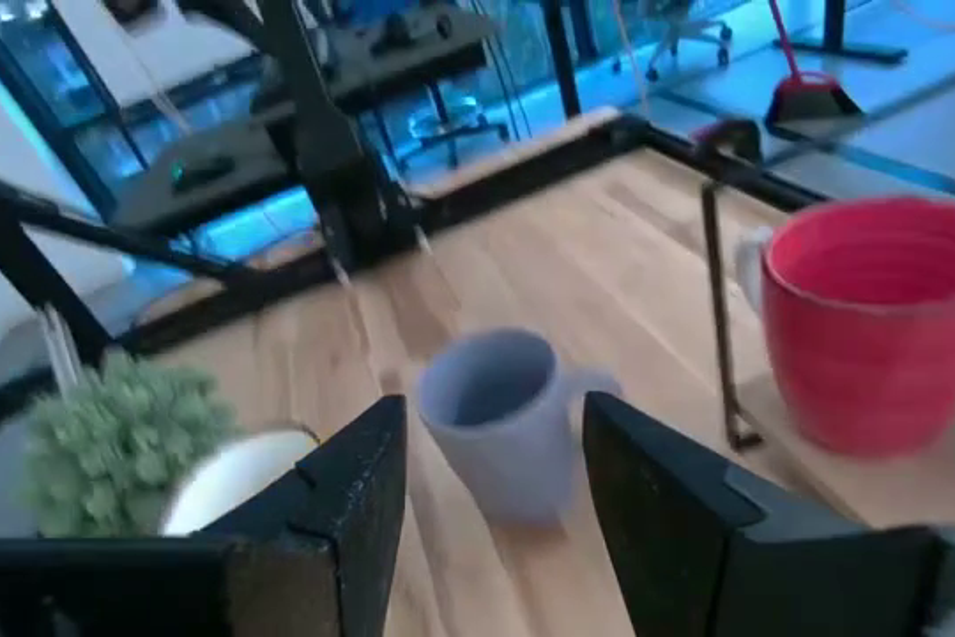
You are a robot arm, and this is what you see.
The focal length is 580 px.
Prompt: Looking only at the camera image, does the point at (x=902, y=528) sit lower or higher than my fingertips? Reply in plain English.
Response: The point at (x=902, y=528) is lower in the camera image.

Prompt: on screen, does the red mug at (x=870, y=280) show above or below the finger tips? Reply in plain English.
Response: In the image, the red mug at (x=870, y=280) is above the finger tips.

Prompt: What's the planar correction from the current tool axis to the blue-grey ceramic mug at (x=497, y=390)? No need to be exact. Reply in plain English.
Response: It's 25 mm to the right and 122 mm down in the gripper's frame.

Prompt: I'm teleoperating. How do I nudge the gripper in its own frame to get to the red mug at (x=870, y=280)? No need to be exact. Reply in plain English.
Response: The hand-frame displacement from the fingertips to the red mug at (x=870, y=280) is 193 mm to the right, 22 mm down and 165 mm forward.

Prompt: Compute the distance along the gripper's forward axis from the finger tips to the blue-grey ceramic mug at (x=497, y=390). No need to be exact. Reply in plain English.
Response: Around 246 mm to go.

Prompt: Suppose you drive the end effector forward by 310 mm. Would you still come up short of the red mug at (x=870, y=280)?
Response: nope

